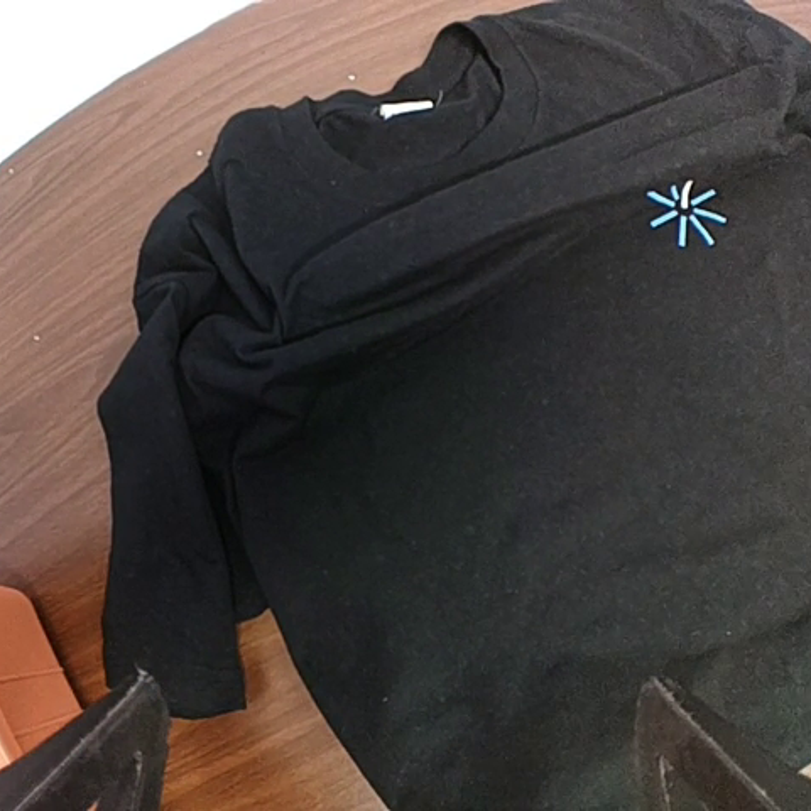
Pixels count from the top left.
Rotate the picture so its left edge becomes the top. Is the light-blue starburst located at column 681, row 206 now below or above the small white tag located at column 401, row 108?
below

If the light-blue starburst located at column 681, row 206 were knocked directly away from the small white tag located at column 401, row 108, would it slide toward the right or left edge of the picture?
right

